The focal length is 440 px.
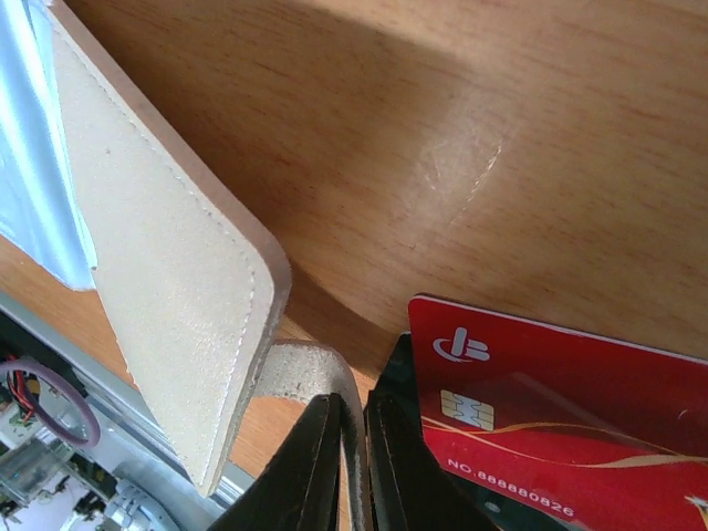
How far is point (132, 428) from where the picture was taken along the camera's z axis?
1.076 feet

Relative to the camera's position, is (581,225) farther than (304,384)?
No

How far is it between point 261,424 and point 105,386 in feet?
0.582

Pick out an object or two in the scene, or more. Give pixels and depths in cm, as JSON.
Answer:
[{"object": "red card", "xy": [552, 413], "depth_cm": 7.6}, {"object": "card holder", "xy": [167, 266], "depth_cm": 6.9}]

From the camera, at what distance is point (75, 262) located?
0.122m

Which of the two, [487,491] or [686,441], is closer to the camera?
[686,441]

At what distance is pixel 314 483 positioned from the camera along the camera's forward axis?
0.209ft

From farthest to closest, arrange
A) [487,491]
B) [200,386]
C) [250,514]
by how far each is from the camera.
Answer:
[487,491] → [200,386] → [250,514]

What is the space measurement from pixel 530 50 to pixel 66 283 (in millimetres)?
142

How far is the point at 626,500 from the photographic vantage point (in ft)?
0.259

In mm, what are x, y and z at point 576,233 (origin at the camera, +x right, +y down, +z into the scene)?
(29, -4, 55)

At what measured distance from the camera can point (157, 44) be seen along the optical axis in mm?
74

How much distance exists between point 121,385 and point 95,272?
0.197 meters

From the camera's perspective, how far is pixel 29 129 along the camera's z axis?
0.296 ft

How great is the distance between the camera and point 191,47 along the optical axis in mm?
70

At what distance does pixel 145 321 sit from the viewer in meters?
0.093

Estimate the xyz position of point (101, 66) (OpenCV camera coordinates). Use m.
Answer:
(-0.036, -0.028, 0.061)

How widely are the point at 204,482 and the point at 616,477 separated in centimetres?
9.2
